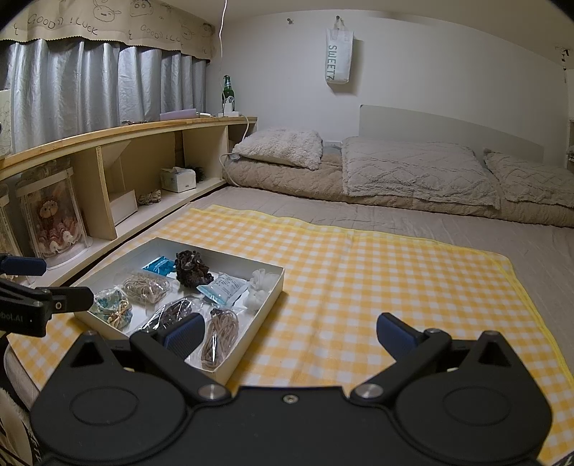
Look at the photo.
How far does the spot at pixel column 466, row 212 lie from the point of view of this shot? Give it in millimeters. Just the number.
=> 901
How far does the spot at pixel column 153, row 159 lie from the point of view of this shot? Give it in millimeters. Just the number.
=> 951
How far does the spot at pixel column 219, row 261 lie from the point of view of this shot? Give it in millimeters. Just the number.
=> 519
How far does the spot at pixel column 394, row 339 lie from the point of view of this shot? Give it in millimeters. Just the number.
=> 108
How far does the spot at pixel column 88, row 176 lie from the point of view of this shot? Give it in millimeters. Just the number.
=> 499
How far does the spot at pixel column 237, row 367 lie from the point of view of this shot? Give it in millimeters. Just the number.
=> 331
